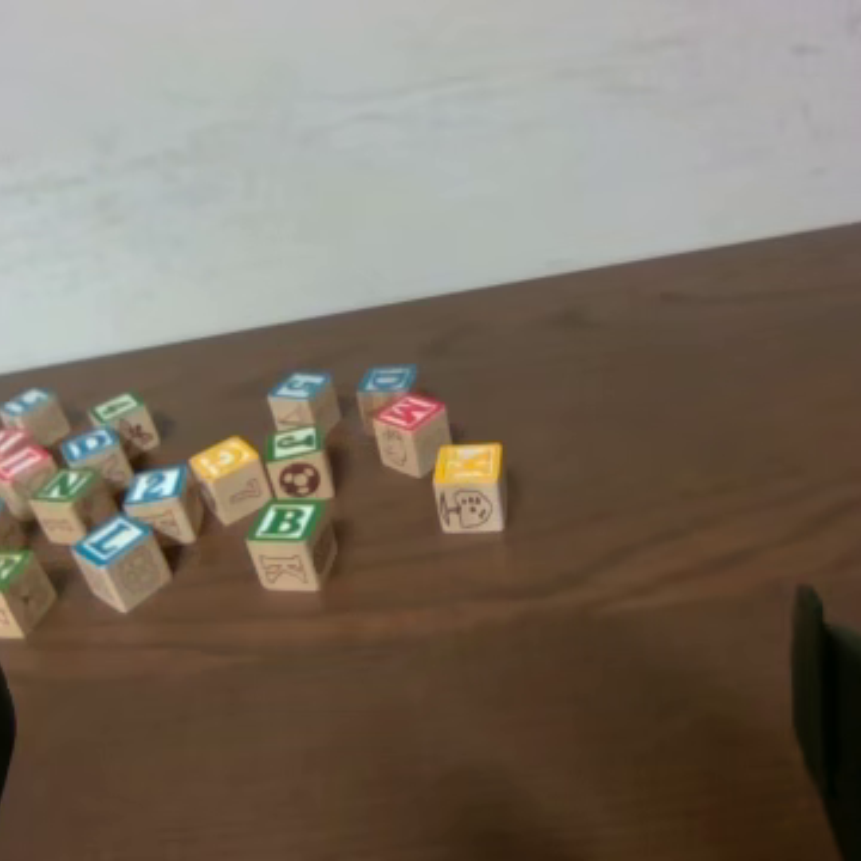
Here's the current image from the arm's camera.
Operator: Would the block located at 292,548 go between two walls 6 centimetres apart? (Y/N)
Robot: Y.
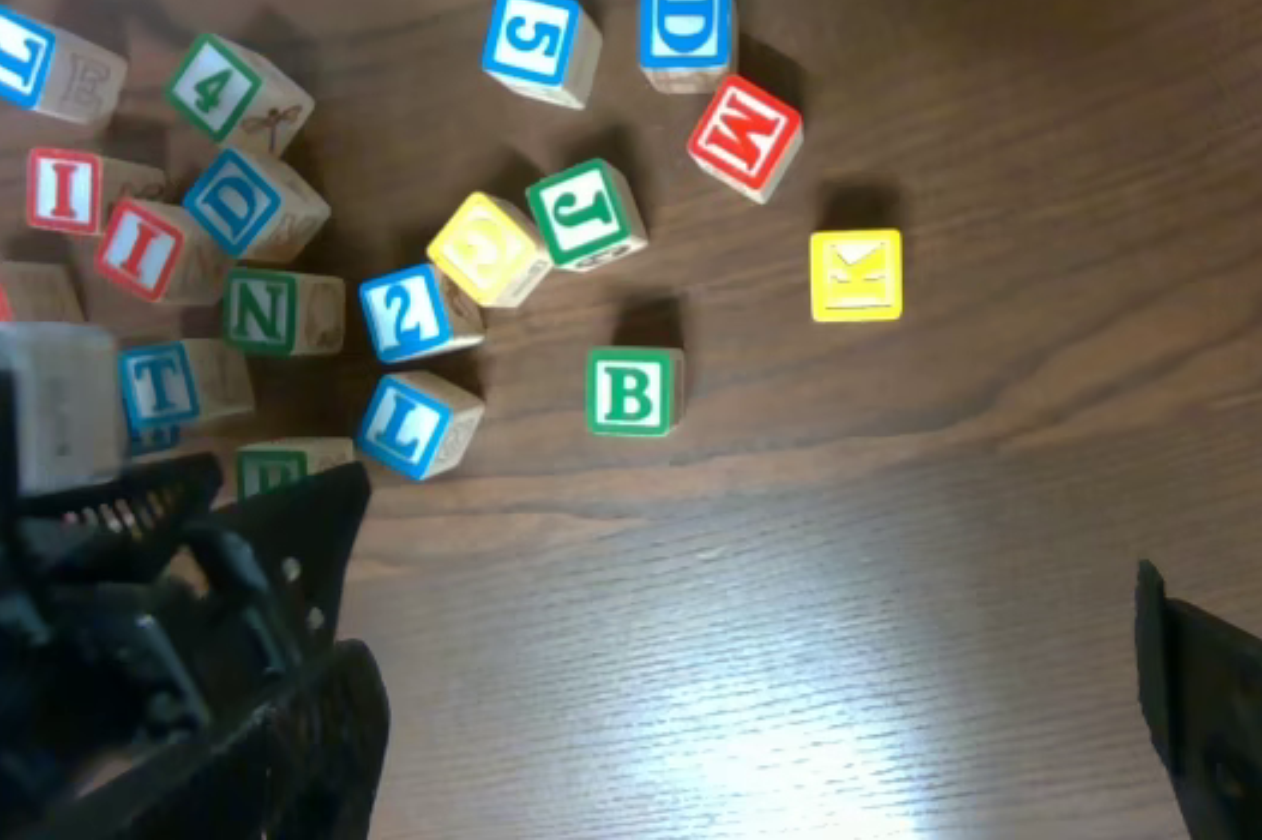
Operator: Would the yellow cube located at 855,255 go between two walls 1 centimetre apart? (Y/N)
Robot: N.
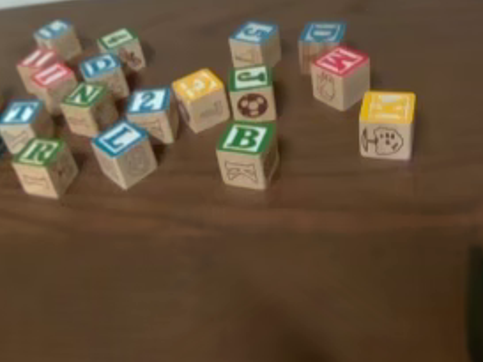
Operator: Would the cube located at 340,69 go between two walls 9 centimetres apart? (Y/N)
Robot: Y.
